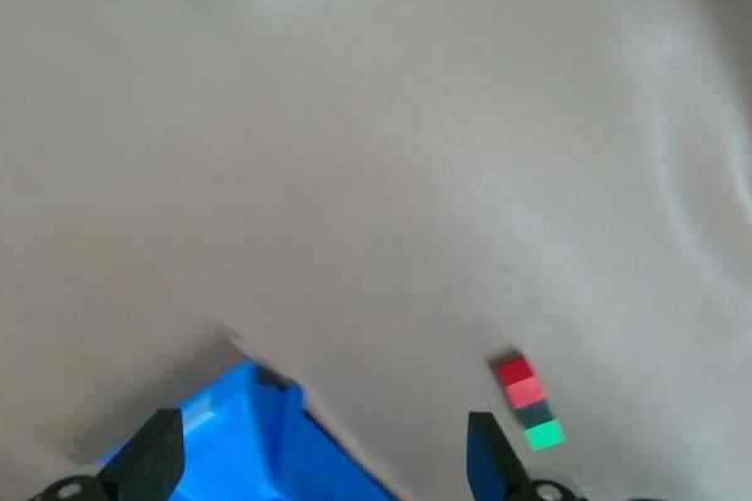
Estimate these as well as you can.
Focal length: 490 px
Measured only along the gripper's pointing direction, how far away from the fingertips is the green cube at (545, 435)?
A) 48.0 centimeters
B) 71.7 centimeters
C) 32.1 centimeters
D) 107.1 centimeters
C
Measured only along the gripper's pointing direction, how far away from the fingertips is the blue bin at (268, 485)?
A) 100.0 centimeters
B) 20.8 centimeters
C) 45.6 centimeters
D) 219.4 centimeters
B
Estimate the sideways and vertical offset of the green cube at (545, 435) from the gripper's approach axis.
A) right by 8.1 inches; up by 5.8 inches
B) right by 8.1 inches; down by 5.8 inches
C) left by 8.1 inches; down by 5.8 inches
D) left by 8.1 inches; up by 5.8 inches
B
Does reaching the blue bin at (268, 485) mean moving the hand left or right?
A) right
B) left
B
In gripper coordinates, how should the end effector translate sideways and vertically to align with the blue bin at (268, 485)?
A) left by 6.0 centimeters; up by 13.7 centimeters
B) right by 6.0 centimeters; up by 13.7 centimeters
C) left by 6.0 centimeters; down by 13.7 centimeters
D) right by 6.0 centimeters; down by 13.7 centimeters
C
